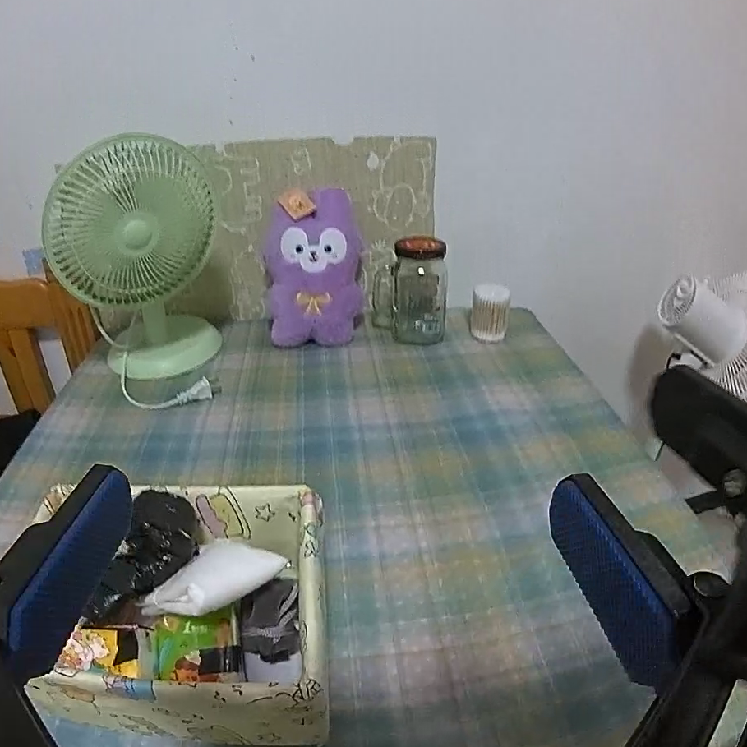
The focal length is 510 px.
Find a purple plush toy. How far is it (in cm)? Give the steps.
Position in the image: (313, 282)
Edges: (311, 193), (314, 343)
Span in pixels = √((314 − 311)² + (343 − 193)²) = 150 px
Actual span ≈ 21.5 cm
Distance = focal length × actual span ÷ span in pixels = 510 × 21.5 ÷ 150 = 73.1 cm
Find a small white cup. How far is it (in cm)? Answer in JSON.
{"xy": [491, 312], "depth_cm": 69.0}
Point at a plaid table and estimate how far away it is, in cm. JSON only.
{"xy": [414, 458], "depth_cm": 49.0}
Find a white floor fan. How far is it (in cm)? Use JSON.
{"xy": [735, 331], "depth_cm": 64.1}
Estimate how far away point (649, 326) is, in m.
0.856
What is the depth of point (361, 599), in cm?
34.1
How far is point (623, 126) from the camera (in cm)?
69.6
